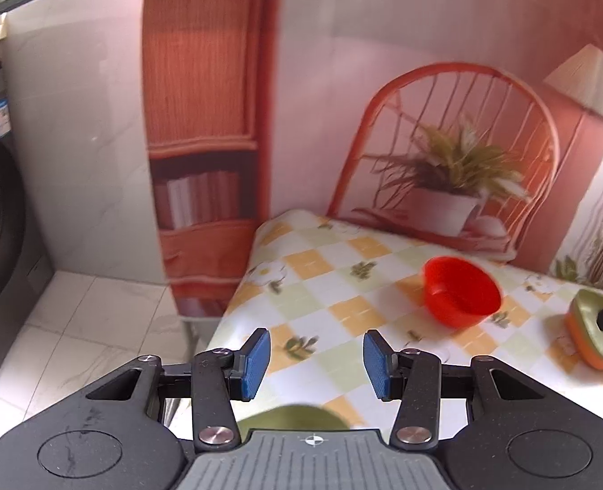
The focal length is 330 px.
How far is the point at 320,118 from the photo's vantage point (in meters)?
0.503

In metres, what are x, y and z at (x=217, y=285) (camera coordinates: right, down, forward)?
(-0.178, 0.085, 0.695)

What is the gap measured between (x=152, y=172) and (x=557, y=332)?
0.724 metres

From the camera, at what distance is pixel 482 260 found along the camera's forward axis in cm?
54.5

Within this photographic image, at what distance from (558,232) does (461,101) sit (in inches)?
15.88

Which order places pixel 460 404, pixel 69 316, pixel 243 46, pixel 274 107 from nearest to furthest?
pixel 460 404 → pixel 243 46 → pixel 274 107 → pixel 69 316

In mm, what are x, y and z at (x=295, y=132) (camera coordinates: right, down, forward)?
(-11, -182, 521)

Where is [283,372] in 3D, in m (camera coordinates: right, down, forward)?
(-0.020, 0.133, 0.334)

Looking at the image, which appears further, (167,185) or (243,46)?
(167,185)

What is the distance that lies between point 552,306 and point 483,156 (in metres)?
0.292

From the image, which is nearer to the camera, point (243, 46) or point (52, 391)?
point (243, 46)

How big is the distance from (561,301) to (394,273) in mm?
335

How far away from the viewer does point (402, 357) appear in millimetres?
103

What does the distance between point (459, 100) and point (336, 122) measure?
20.4 centimetres

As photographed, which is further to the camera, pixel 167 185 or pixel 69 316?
pixel 69 316

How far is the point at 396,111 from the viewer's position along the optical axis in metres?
0.484

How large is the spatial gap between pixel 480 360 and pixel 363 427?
244 millimetres

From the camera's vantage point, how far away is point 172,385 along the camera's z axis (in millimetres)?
93

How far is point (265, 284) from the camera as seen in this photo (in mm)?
440

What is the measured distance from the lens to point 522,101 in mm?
438

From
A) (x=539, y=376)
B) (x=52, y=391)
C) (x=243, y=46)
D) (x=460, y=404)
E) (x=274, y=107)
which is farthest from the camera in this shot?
(x=52, y=391)

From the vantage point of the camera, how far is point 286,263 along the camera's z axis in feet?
1.568

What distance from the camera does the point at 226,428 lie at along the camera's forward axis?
0.061 meters
